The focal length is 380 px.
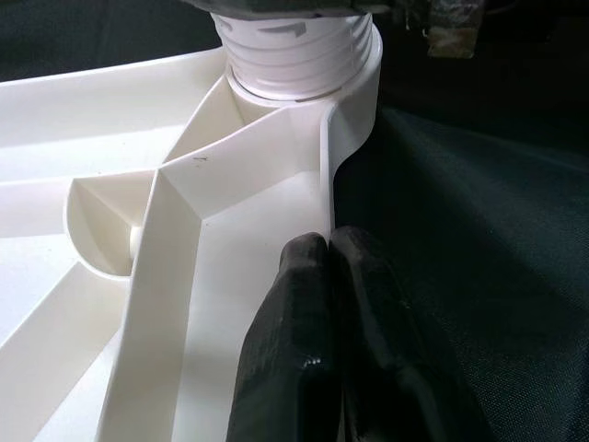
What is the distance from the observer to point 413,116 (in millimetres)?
148

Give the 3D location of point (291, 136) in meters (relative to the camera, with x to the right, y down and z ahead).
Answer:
(-0.002, -0.030, 0.137)

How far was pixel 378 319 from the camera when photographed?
61 mm

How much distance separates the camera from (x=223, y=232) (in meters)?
0.148

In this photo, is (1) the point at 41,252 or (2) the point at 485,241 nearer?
(2) the point at 485,241

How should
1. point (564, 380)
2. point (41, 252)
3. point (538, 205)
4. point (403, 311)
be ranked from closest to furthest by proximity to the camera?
1. point (403, 311)
2. point (564, 380)
3. point (538, 205)
4. point (41, 252)

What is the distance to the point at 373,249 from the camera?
7.7 cm

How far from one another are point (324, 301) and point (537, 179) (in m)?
0.099

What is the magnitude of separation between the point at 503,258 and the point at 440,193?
1.17 inches

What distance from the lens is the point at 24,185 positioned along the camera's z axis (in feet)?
0.486

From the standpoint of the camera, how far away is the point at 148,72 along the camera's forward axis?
17.0 cm

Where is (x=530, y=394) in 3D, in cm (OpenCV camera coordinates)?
(5.7, 4.3, 9.1)

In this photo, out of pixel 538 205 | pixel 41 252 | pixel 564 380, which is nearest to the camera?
pixel 564 380

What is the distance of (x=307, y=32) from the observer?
111 millimetres

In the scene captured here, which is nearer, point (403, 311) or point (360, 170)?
point (403, 311)

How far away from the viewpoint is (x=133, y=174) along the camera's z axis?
13.8cm

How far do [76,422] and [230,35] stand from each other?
13.3 cm

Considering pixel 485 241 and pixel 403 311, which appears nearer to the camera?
pixel 403 311

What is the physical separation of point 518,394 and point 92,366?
0.429 feet

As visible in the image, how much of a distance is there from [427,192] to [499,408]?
2.71 inches

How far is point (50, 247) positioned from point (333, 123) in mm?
136

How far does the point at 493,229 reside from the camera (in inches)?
4.63

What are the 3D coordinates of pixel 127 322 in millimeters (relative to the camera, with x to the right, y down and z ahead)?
(-47, 29, 104)
